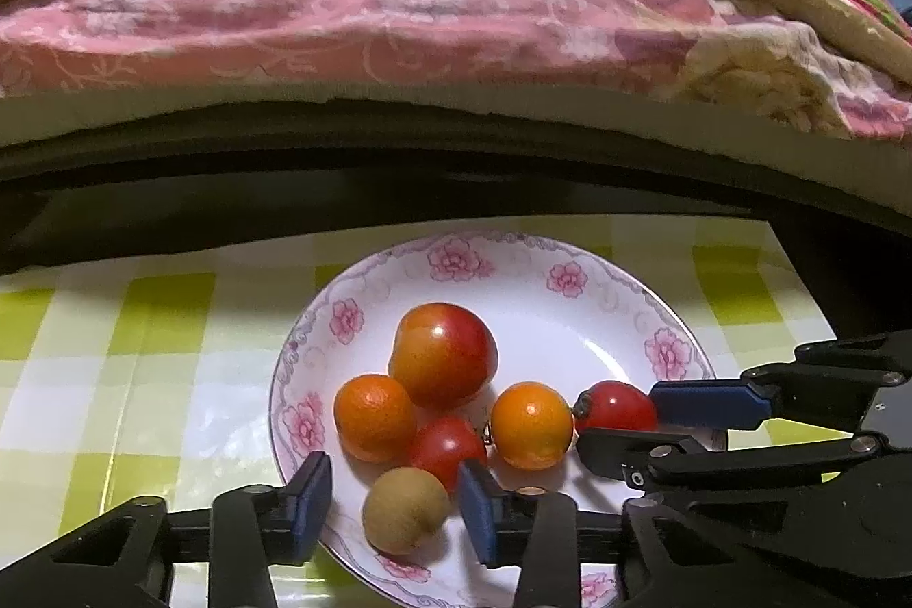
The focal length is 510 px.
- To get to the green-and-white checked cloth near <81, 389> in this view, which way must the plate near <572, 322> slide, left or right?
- Left.
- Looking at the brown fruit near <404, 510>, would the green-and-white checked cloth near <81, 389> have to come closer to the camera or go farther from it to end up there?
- Closer.
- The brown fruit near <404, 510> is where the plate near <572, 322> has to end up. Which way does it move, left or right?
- Left.
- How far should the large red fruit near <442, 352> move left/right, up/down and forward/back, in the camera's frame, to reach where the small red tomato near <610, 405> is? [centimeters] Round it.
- Right: 6 cm, down: 2 cm, back: 1 cm.
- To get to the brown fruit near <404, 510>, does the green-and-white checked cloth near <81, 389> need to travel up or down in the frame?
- Down.
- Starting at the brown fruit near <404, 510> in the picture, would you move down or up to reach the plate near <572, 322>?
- Up.
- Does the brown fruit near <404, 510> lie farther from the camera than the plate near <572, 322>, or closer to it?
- Closer.
